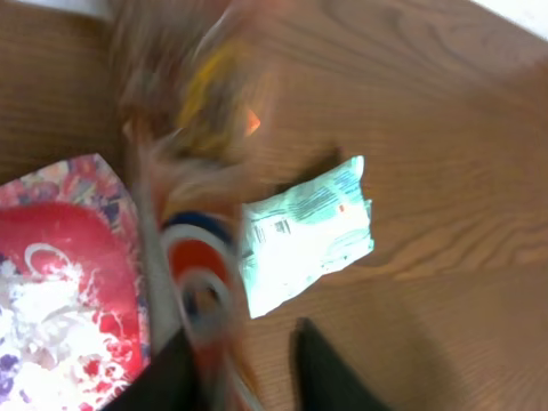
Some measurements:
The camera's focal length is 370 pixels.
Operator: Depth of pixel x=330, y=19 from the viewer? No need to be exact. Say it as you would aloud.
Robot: Fourteen inches.
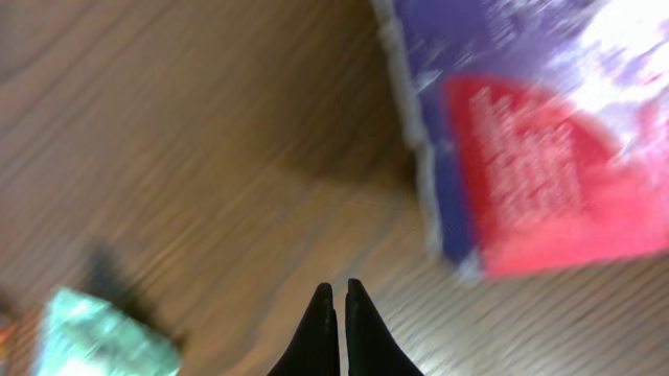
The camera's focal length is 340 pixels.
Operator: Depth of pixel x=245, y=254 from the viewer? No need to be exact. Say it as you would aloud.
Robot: Seven inches.
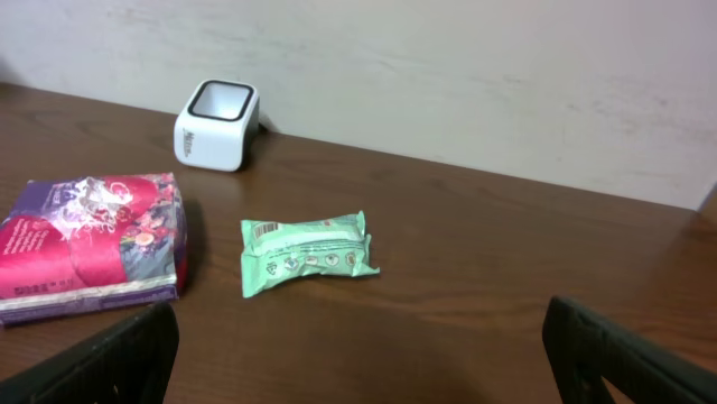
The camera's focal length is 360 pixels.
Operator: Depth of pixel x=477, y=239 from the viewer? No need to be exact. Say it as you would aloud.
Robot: Seventeen inches.
